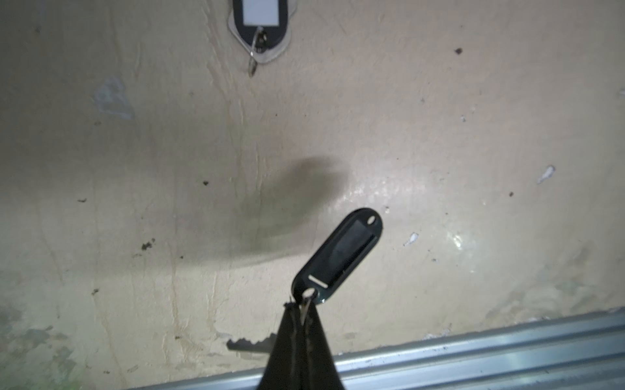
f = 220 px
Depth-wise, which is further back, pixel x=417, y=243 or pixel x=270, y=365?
pixel x=417, y=243

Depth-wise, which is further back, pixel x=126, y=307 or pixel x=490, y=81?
pixel x=126, y=307

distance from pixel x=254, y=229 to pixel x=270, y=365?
roughly 2.6 inches

